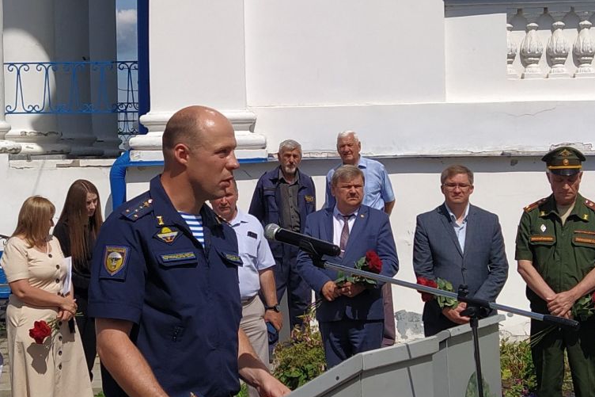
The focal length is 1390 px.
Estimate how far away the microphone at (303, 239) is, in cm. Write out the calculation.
Opposite edges: (265, 229), (339, 256)
Actual size across the line of sight: about 22.5 cm
Size in the image = sqrt((339 - 265)^2 + (256 - 229)^2) = 79 px
Distance = focal length * actual size / size in the image = 1390 * 22.5 / 79 = 395.9 cm
